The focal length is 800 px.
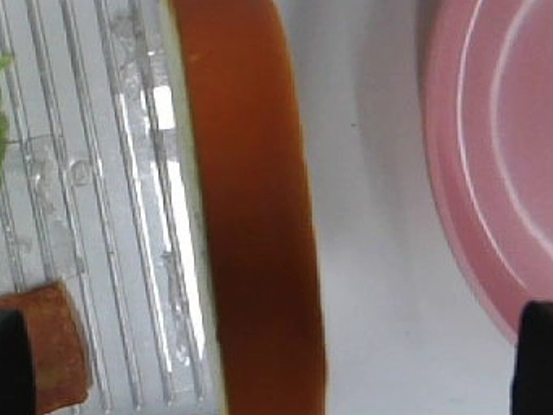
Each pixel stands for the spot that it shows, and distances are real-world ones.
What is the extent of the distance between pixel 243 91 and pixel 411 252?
15.9cm

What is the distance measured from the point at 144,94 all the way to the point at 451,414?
6.02 inches

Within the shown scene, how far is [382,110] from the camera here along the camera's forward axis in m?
0.265

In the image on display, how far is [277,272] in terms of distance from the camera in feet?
0.434

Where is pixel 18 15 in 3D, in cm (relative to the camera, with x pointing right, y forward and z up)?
(-8.5, 25.9, 6.3)

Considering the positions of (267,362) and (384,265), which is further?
(384,265)

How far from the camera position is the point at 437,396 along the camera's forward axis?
0.930ft

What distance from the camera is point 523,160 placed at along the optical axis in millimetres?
261

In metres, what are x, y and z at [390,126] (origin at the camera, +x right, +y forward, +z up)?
(0.038, 0.266, 0.027)

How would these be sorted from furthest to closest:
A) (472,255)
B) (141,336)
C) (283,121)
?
1. (141,336)
2. (472,255)
3. (283,121)

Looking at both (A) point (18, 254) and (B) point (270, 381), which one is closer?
(B) point (270, 381)

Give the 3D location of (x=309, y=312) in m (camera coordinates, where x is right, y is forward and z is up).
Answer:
(0.006, 0.138, -0.018)

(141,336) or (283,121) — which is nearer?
(283,121)

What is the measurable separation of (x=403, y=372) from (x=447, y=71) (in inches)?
4.20

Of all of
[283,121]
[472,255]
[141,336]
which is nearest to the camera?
[283,121]

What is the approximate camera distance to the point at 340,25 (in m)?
0.259

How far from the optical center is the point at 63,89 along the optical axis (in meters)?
0.263

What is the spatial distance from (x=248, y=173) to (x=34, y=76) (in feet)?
0.524

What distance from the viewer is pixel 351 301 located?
27.7 centimetres

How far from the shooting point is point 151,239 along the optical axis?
0.895ft

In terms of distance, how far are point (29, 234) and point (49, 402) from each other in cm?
5.8

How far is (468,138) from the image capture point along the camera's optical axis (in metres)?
0.254

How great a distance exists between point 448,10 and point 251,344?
13.9cm
